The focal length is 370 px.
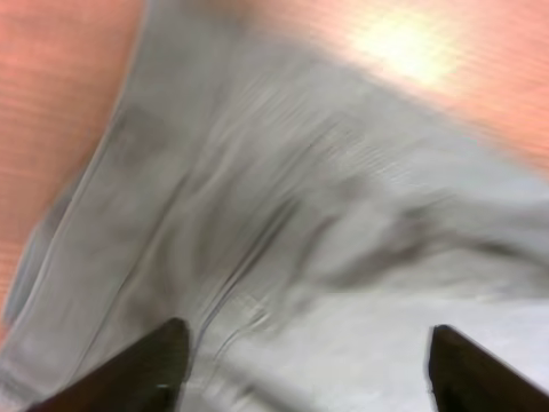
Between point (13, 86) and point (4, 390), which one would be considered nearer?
point (13, 86)

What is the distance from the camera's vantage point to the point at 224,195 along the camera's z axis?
0.223m

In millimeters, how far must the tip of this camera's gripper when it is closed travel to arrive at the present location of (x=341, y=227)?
141

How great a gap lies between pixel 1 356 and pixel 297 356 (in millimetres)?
187

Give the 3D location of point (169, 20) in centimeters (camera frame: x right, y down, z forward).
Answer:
(-5.3, -9.6, 19.7)

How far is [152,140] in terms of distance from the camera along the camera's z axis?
21.3 cm

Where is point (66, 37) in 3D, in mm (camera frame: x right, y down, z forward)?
(-104, -85, 198)

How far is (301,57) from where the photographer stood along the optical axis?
0.664ft

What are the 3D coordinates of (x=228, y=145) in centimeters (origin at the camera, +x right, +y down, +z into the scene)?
(-2.6, -3.4, 21.5)

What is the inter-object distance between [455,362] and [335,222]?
0.157 metres

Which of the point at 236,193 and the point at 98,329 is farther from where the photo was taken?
the point at 98,329

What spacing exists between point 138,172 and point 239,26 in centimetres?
9.7

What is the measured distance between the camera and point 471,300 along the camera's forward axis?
247 mm

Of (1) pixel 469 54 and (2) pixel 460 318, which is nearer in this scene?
(1) pixel 469 54

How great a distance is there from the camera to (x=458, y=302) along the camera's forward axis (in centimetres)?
24.7

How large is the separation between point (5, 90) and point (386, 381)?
296 mm

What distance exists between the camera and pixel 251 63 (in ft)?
0.665

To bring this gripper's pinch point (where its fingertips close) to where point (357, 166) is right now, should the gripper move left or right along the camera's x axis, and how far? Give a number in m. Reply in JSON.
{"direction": "right", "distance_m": 0.041}

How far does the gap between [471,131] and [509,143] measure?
27mm

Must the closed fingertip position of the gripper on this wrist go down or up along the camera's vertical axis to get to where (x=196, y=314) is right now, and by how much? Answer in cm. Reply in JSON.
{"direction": "down", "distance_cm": 3.5}

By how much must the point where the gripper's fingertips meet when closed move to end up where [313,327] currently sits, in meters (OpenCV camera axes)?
(0.018, 0.048, 0.155)

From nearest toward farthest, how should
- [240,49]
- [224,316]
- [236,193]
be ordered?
1. [240,49]
2. [236,193]
3. [224,316]

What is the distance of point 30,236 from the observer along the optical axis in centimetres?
22.7

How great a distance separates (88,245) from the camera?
0.753 feet

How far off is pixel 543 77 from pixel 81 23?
0.849 ft

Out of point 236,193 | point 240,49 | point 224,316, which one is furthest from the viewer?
point 224,316

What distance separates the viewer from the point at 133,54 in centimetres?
20.1
